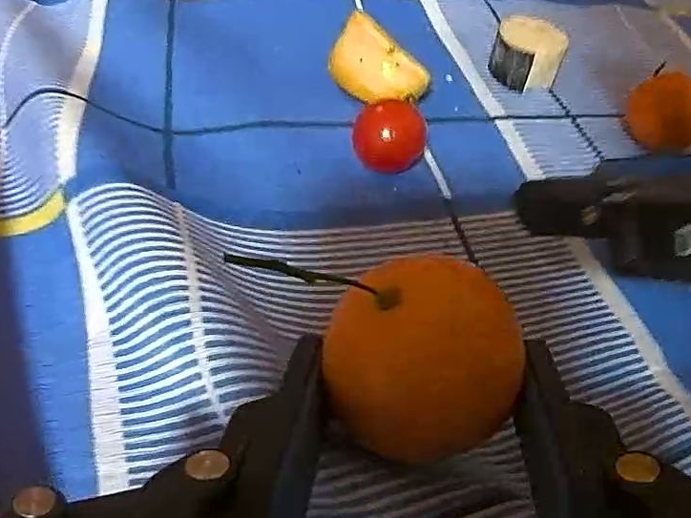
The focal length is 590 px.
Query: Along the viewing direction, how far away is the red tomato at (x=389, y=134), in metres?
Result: Roughly 0.196 m
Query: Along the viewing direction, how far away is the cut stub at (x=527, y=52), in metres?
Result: Roughly 0.250 m
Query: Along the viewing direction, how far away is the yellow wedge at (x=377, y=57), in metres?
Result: Roughly 0.222 m
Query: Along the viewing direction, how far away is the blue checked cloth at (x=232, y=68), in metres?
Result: Roughly 0.229 m
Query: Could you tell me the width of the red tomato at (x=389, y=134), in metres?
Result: Roughly 0.026 m
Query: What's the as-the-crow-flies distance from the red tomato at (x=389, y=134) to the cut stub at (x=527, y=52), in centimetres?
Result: Roughly 9.0 cm
